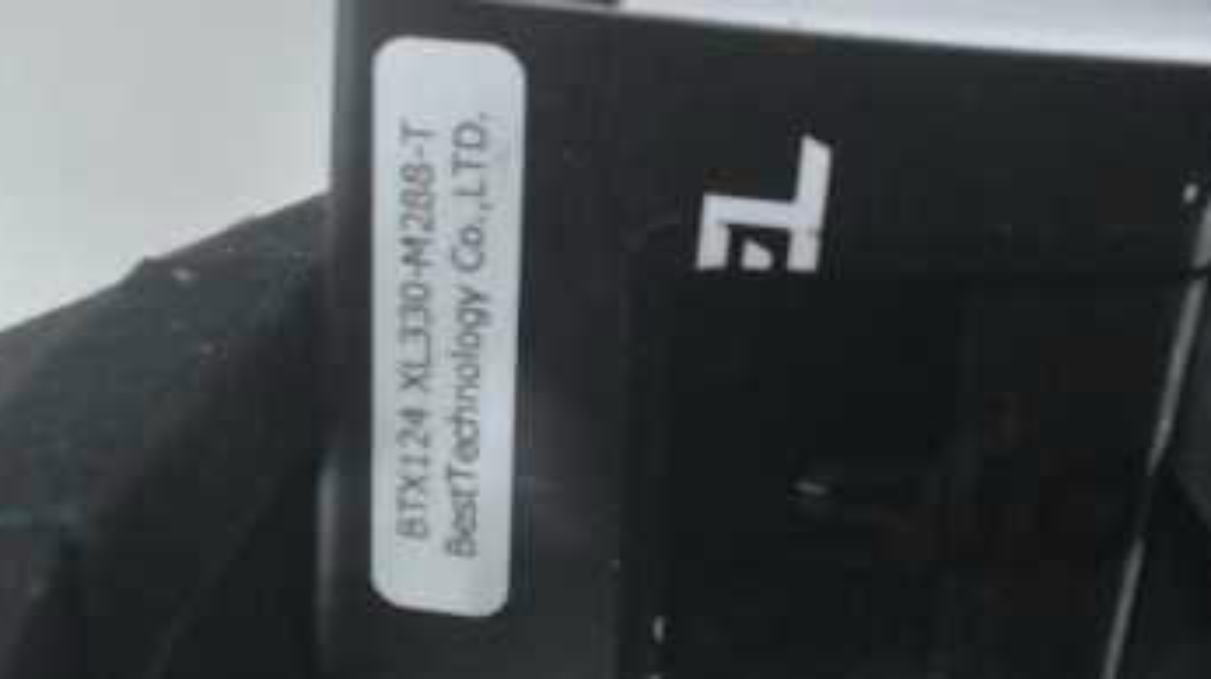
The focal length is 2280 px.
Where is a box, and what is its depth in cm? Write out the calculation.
Position in the image: (782, 117)
Endpoints: (334, 307), (1174, 385)
Span in the image = √((1174 − 334)² + (385 − 307)²) = 844 px
Real span ≈ 4.7 cm
Distance from the camera = focal length × real span / span in the image = 2280 × 4.7 / 844 = 12.7 cm
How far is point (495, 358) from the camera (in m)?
0.128
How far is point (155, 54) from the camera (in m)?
0.180
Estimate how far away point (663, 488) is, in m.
0.131
